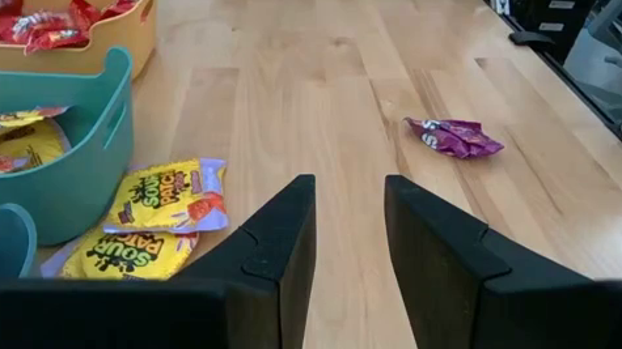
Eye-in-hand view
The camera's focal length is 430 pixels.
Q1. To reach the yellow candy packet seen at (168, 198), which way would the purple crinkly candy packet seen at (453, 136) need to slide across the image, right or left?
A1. left

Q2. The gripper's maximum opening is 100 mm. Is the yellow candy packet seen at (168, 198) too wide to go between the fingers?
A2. no

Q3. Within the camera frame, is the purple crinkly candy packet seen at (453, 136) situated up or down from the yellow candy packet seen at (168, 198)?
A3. up

